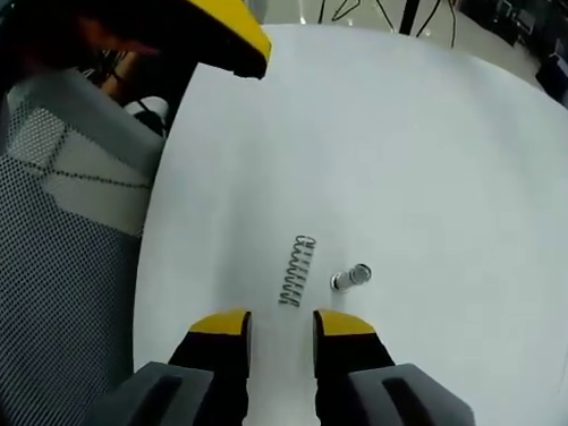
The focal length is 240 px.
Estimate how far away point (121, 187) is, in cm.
20.0
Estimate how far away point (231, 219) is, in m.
0.196
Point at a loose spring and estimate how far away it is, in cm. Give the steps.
Pixel: (296, 270)
Edge pixels: (288, 304), (305, 236)
Apparent span = sqrt((305 - 288)^2 + (304 - 236)^2) = 70 px
True span ≈ 5.4 cm
Depth = focal length * true span / apparent span = 240 * 5.4 / 70 = 18.5 cm
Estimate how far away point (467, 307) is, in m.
0.145
